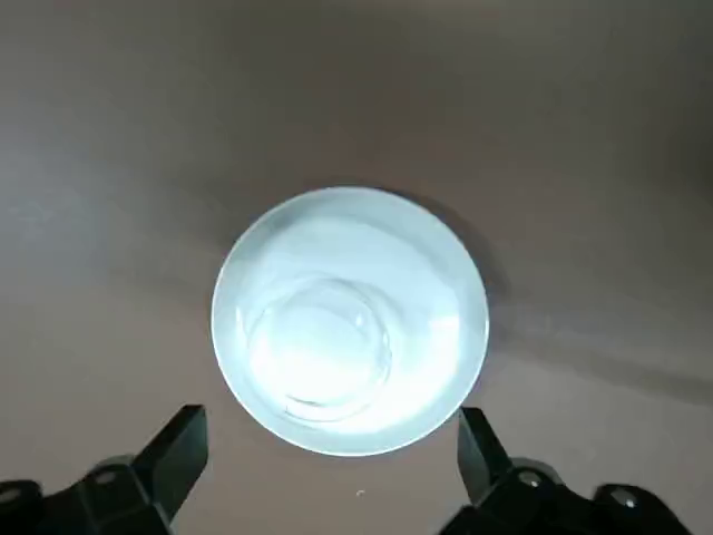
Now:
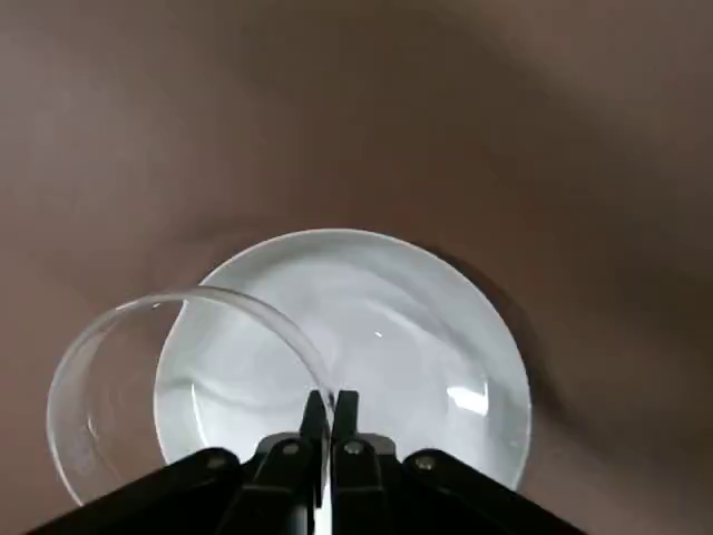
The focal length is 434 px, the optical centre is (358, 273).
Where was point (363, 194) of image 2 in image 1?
[314, 178]
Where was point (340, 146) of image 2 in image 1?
[288, 150]
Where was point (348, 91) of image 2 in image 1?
[282, 111]
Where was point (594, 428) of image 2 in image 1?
[522, 292]
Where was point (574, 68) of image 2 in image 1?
[429, 49]
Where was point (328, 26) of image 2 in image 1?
[254, 70]
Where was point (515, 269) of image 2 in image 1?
[433, 198]
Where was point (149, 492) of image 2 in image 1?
on the gripper
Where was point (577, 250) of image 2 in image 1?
[471, 172]
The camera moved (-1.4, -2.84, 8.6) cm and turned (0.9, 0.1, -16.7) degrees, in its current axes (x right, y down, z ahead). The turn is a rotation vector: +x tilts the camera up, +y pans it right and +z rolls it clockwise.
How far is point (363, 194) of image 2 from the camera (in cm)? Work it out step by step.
Same point in image 1: (314, 178)
Lens distortion: small
With the camera's turn undone = (314, 178) rotated by (-0.9, -0.1, 16.7) degrees = (341, 176)
Parallax in x = 341 - 363 = -22 px
Pixels from centre = 341 - 358 = -17 px
Depth = (focal length × move right - pixels from centre × move ahead) / parallax = (434 × (-1.4) - (-17) × 8.6) / (-22) = (-607.6 - (-146.2)) / (-22) = -461.4 / (-22) = 21.0 cm
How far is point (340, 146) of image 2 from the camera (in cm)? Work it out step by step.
Same point in image 1: (288, 150)
Lens distortion: small
With the camera's turn undone = (288, 150) rotated by (-0.9, -0.1, 16.7) degrees = (325, 142)
Parallax in x = 325 - 340 = -15 px
Pixels from centre = 325 - 358 = -33 px
Depth = (focal length × move right - pixels from centre × move ahead) / parallax = (434 × (-1.4) - (-33) × 8.6) / (-15) = (-607.6 - (-283.8)) / (-15) = -323.8 / (-15) = 21.6 cm
